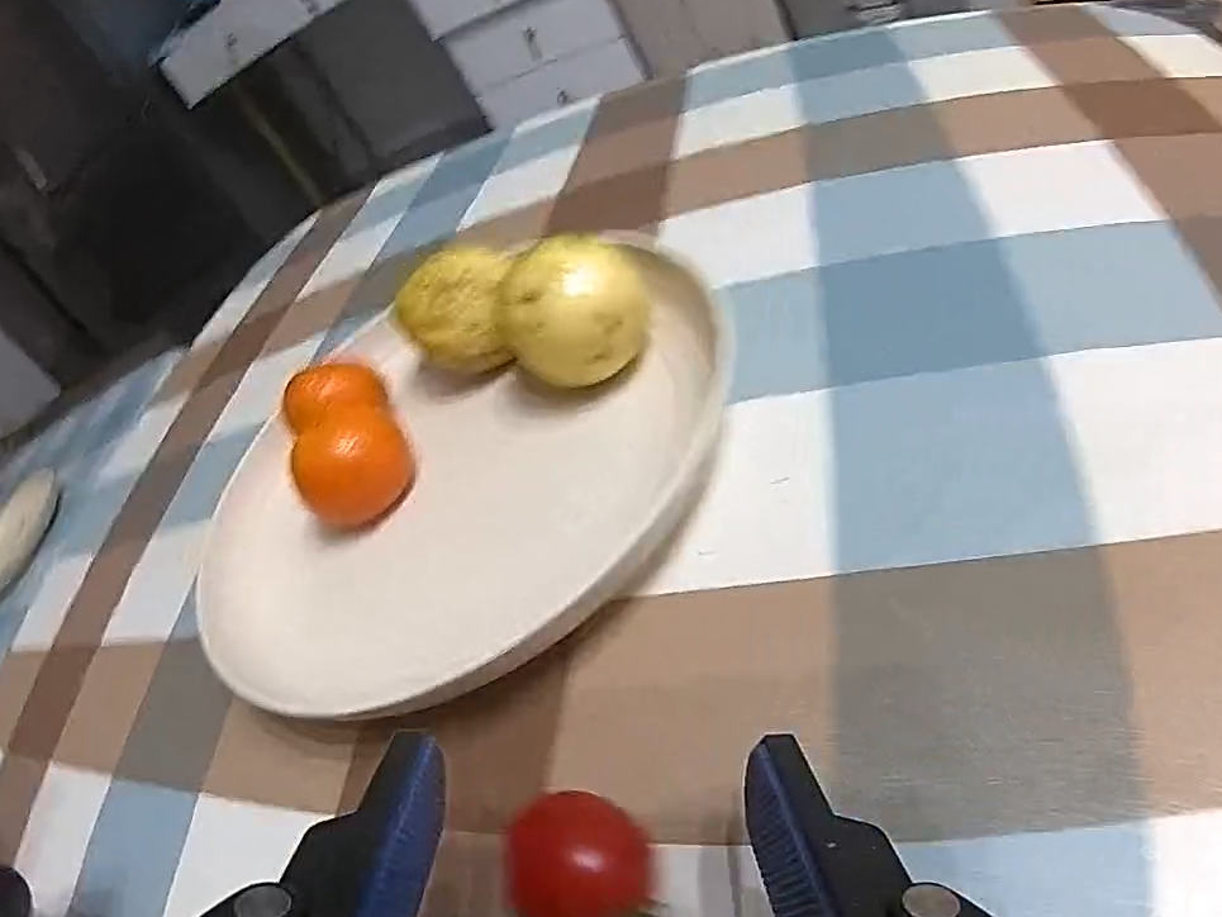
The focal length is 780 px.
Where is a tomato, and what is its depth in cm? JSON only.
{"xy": [581, 866], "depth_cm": 13.0}
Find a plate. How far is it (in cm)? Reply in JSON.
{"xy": [540, 500], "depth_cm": 23.2}
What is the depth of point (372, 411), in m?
0.25
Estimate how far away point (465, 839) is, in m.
0.18
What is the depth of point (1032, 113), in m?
0.26
